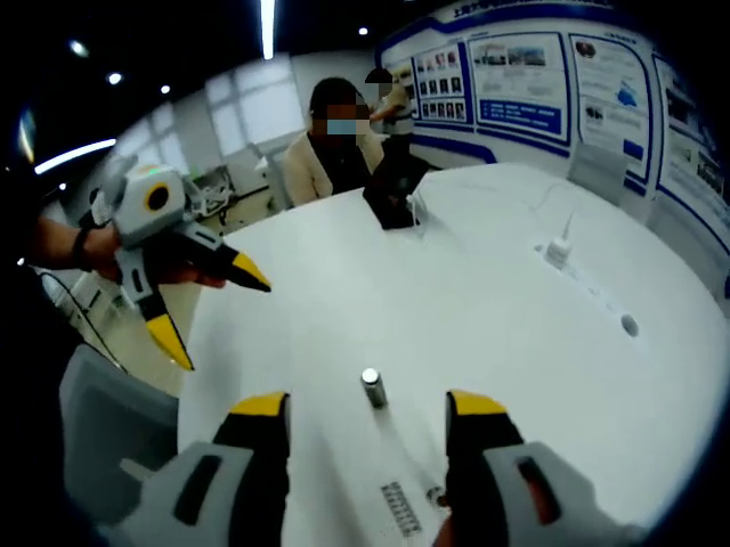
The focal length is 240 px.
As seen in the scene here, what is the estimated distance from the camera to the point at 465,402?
0.091 meters

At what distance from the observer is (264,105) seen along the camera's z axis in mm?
3013

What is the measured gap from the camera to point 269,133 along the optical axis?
3.355m

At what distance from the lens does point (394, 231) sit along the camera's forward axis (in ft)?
1.420

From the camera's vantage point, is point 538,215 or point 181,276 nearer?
point 181,276

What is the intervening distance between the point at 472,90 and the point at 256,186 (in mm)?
3677

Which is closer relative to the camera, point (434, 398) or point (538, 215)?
point (434, 398)

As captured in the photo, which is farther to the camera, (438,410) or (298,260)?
(298,260)

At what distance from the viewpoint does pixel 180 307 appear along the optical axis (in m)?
1.683

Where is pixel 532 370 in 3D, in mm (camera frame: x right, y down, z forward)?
(165, 90, 190)

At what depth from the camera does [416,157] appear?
0.399 metres

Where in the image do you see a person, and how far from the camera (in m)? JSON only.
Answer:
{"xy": [332, 149], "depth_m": 0.741}

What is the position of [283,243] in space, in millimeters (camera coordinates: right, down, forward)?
(-178, -81, 471)

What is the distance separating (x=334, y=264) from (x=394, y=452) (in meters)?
0.287

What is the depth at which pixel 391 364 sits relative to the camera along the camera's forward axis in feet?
0.761

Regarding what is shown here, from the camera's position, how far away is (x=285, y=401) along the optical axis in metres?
0.095

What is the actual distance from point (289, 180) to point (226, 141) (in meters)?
3.839

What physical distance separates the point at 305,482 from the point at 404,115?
239.5cm
